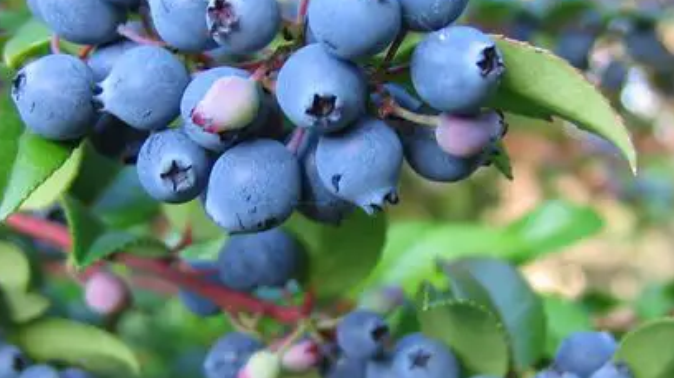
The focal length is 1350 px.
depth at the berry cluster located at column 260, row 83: 4.7 inches
